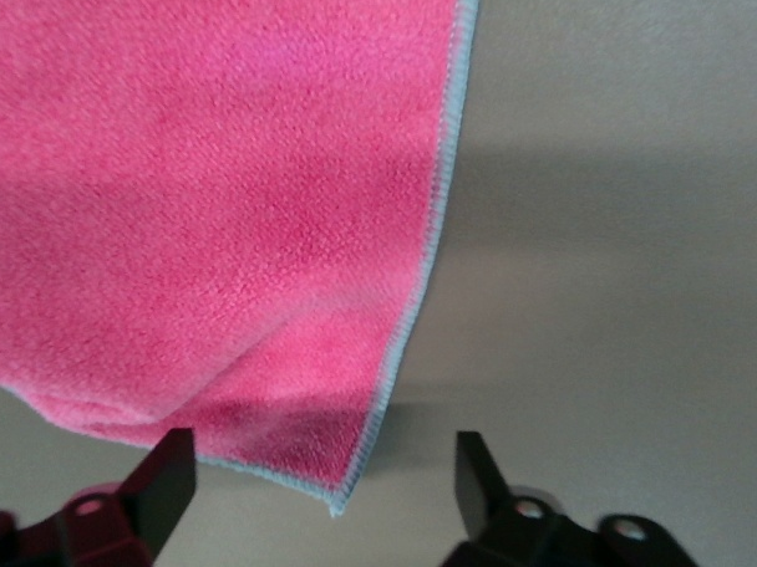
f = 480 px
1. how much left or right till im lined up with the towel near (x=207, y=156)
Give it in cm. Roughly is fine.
About 3 cm left.
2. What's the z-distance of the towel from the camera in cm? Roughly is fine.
The towel sits about 14 cm away.
